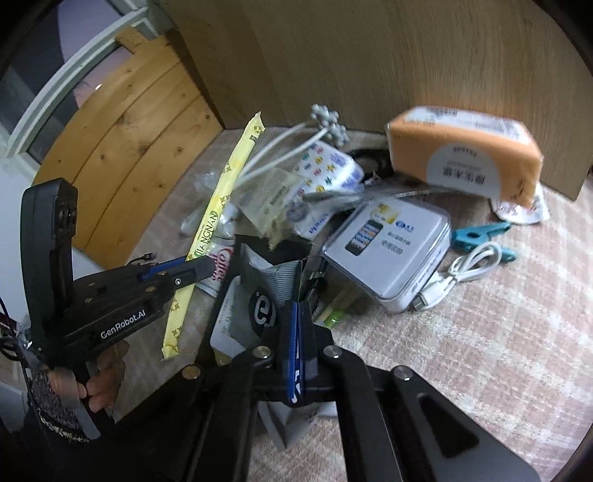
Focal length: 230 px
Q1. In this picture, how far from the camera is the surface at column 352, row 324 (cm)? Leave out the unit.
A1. 14.8

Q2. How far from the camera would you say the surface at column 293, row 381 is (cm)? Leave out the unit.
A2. 6.8

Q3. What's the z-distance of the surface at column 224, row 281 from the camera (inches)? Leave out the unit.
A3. 8.3

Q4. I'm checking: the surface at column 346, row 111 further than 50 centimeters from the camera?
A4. no

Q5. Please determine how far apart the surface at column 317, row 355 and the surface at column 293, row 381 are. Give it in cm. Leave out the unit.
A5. 1.5

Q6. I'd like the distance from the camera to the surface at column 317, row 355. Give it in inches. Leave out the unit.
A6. 3.1

